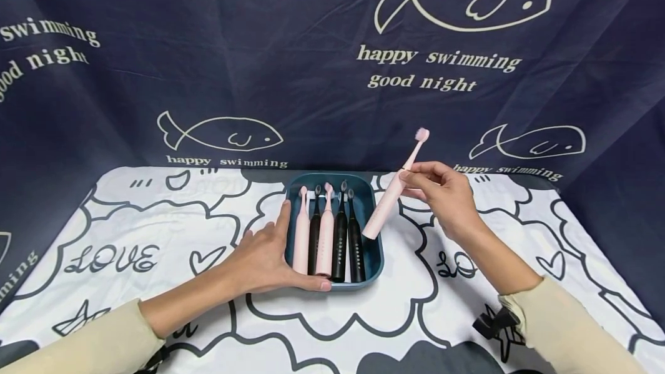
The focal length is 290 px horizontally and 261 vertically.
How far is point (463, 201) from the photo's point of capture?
1.322 ft

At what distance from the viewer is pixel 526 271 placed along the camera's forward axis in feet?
1.212

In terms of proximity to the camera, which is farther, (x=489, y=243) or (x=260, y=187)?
(x=260, y=187)

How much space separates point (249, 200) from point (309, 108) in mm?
241

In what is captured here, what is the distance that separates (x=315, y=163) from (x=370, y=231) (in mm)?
242

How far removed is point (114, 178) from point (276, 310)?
1.544 feet

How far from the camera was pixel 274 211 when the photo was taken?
58.8 centimetres

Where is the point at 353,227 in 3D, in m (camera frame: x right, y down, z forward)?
(0.038, 0.083, 0.548)

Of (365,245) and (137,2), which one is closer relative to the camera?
(137,2)

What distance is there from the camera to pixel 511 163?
2.221 ft

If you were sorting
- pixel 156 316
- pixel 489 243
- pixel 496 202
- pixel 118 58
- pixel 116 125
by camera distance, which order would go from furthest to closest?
pixel 496 202 → pixel 116 125 → pixel 118 58 → pixel 489 243 → pixel 156 316

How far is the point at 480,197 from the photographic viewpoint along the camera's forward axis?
2.122 feet

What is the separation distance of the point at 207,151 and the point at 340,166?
28.7cm

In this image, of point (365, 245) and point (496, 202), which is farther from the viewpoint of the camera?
point (496, 202)

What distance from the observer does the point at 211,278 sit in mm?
387

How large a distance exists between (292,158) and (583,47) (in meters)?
0.535

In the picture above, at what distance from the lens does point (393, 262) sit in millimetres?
527

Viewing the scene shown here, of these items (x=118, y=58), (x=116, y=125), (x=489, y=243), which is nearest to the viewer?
(x=489, y=243)

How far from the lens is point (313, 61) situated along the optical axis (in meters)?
0.443

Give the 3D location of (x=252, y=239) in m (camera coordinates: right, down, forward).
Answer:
(-0.123, 0.089, 0.451)

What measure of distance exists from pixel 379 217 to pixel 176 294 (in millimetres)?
302

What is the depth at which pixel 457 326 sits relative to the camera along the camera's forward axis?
462 mm

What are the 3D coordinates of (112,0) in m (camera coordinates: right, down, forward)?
(-0.286, -0.268, 0.366)
